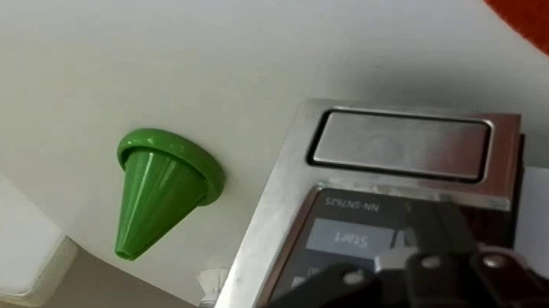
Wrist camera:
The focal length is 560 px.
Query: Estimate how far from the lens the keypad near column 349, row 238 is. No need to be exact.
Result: Roughly 18 centimeters.
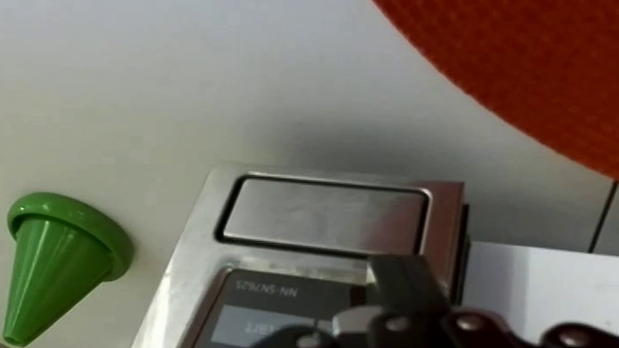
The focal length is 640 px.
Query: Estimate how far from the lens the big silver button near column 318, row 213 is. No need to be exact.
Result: Roughly 20 centimeters.
